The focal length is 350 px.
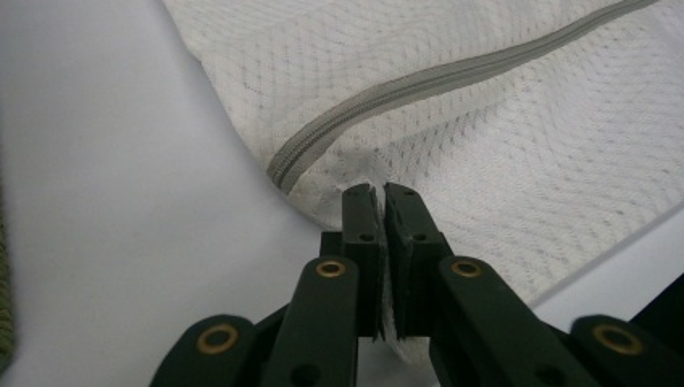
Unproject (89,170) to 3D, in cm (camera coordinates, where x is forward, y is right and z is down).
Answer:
(13.3, -9.7, -0.9)

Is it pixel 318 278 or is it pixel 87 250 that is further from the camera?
pixel 87 250

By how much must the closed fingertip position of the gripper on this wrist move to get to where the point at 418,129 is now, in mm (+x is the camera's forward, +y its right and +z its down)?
(24, 20, -33)

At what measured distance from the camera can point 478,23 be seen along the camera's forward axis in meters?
0.170

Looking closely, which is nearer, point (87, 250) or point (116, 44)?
point (87, 250)

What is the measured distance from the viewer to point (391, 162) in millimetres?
118

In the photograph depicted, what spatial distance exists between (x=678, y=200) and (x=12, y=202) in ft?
0.798

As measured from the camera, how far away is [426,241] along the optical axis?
74mm

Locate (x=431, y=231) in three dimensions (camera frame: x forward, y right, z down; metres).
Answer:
(0.078, 0.020, 0.008)

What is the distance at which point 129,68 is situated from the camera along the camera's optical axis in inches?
6.44

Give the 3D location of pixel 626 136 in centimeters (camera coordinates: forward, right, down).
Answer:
(14.3, 11.7, -2.4)

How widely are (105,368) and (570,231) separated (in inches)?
6.05

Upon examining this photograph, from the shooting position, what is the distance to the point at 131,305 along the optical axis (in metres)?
0.107

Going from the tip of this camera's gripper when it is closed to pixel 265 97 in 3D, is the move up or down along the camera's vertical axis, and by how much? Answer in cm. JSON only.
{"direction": "up", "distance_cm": 4.7}

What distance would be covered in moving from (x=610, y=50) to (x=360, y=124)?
145 millimetres

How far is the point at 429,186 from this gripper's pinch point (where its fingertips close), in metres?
0.023

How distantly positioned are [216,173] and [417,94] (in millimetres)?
86

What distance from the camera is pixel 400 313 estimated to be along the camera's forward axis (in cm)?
7.8

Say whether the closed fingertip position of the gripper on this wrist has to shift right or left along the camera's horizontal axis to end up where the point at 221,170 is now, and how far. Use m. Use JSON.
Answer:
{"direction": "left", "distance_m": 0.055}

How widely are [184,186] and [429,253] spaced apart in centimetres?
9.6

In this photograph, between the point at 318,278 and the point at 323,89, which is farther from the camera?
the point at 323,89

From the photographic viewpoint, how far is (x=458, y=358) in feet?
0.210

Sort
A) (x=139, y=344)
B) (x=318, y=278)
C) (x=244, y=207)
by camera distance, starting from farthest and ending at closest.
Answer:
1. (x=244, y=207)
2. (x=139, y=344)
3. (x=318, y=278)

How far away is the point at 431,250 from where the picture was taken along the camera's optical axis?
74mm

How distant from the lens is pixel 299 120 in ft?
0.408

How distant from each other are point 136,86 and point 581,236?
192 millimetres

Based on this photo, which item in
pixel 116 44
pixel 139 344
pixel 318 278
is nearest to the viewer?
pixel 318 278
